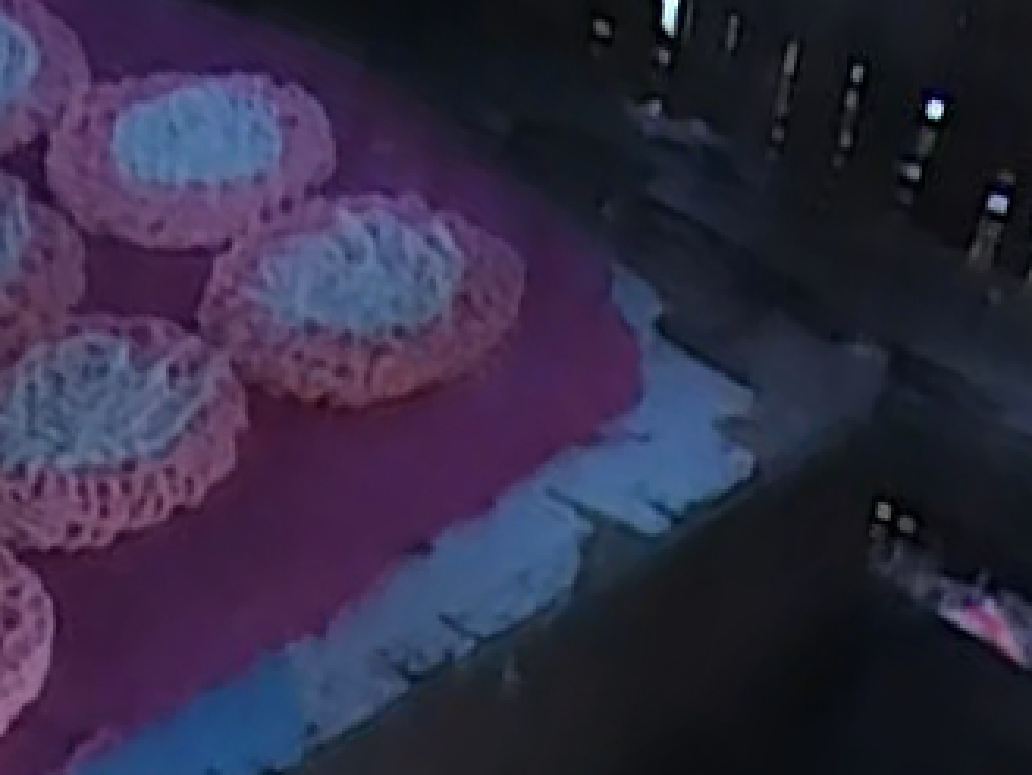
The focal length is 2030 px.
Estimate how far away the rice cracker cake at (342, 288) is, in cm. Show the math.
Opposite edges: (201, 298), (521, 296)
Actual span ~ 8.1 cm
Span in pixels = sqrt((521 - 201)**2 + (298 - 296)**2) = 320 px
Depth = focal length * actual span / span in pixels = 2030 * 8.1 / 320 = 51.4 cm
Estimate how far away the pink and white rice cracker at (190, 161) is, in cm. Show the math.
Opposite edges: (43, 161), (335, 161)
Actual span ~ 8.1 cm
Span in pixels = 335 - 43 = 292 px
Depth = focal length * actual span / span in pixels = 2030 * 8.1 / 292 = 56.3 cm
